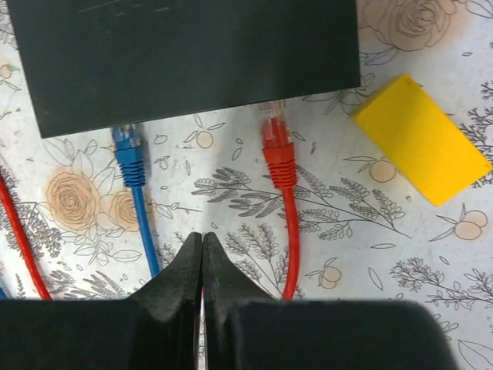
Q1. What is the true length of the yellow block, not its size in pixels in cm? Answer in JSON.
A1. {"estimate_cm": 5.1}

